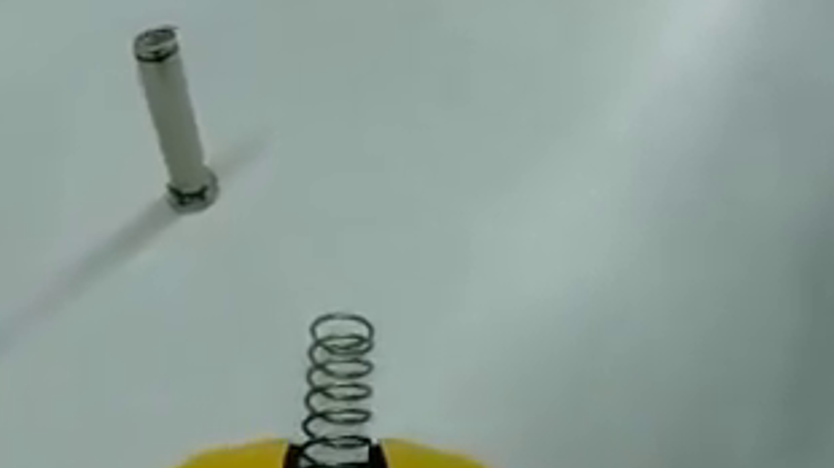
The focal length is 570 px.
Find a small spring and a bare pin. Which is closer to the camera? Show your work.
Small spring: pixel (337, 404), depth ≈ 13.0 cm
Bare pin: pixel (173, 119), depth ≈ 15.0 cm
Compare the depths: 13.0 < 15.0
Closer to the camera: small spring
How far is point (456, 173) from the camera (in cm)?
18.4
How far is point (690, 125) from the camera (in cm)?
20.4
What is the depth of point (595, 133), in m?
0.198
